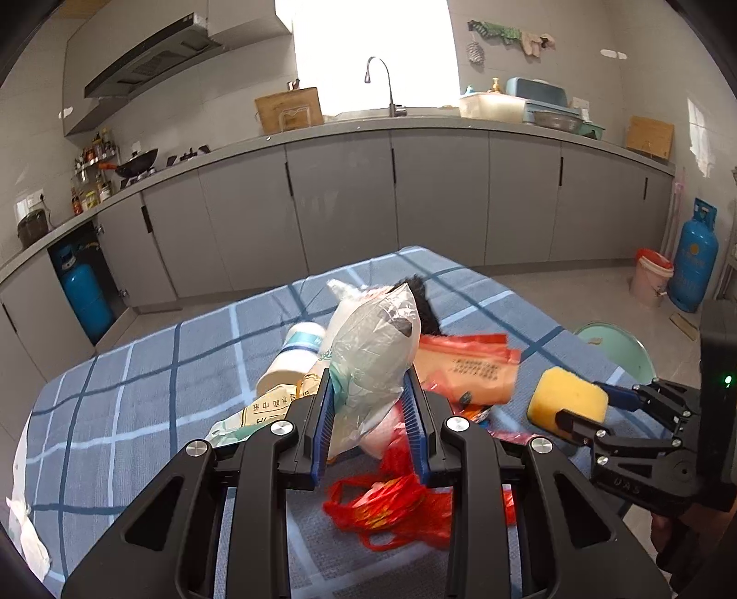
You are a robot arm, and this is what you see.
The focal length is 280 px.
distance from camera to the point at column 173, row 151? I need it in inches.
I'd estimate 54.3 inches.
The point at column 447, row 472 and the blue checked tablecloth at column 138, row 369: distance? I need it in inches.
The distance is about 17.6 inches.
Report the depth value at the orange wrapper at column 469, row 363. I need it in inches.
It's about 8.5 inches away.
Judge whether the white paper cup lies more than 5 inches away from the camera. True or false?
true
